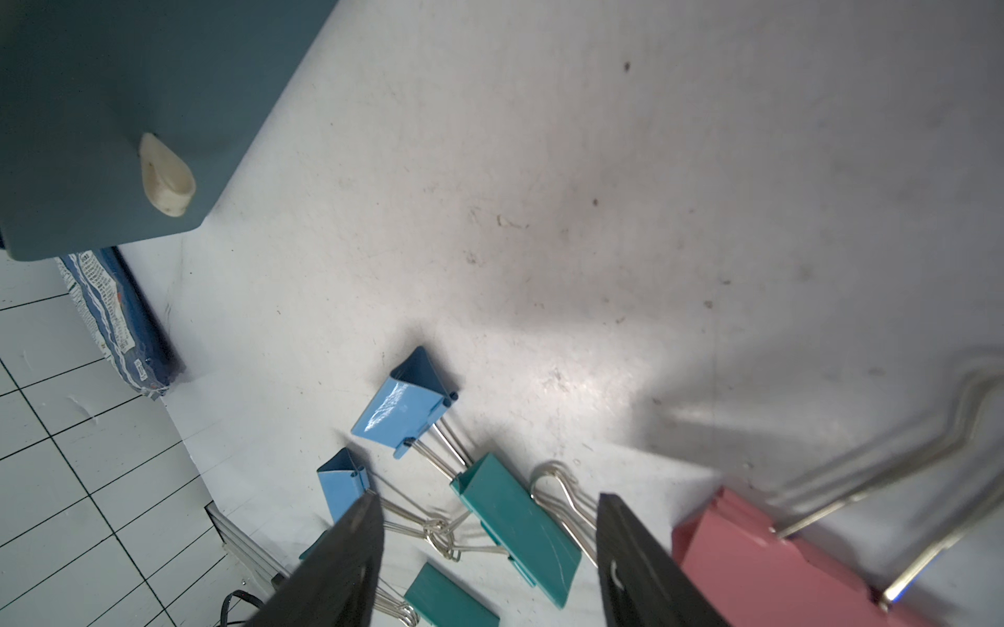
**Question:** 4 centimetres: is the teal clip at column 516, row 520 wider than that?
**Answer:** no

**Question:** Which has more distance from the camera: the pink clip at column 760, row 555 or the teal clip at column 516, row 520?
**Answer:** the teal clip

